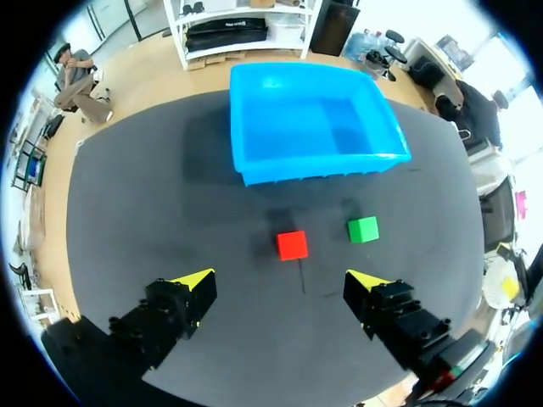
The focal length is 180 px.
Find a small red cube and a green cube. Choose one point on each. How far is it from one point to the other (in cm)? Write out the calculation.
Small red cube: pixel (291, 243), depth ≈ 19.1 cm
Green cube: pixel (362, 229), depth ≈ 20.4 cm
Gap in the image plane ≈ 9.1 cm
Depth gap = 20.4 − 19.1 = 1.3 cm
Straight-line distance = √(gap in the image plane² + depth gap²) = √(9.1² + 1.3²) = 9.2 cm
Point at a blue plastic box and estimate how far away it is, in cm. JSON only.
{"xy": [308, 119], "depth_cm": 25.3}
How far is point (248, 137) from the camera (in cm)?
23.5
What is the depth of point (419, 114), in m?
0.318
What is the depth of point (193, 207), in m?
0.214
